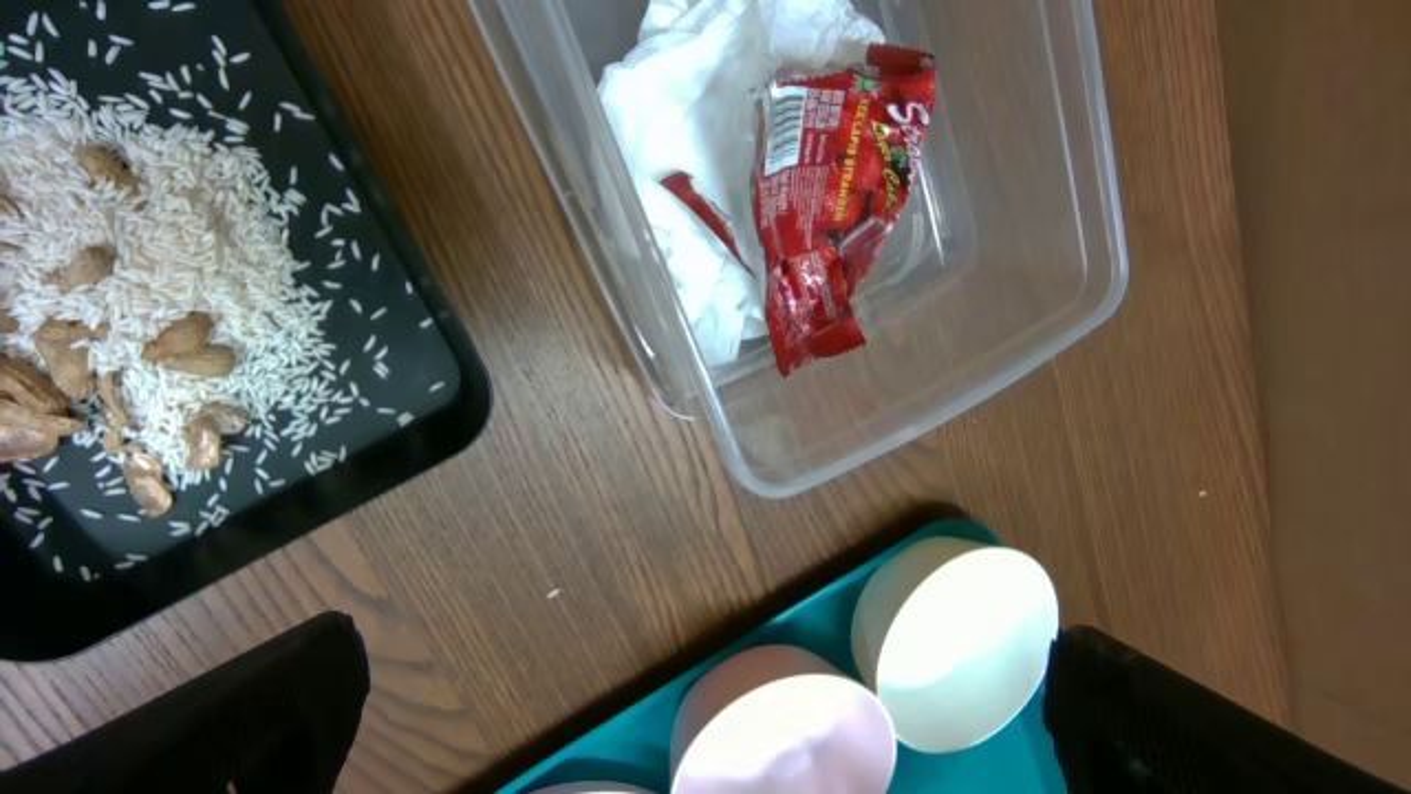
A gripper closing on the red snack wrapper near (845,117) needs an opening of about 60 mm.
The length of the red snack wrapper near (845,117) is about 118 mm.
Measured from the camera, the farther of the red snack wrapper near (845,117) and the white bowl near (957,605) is the white bowl.
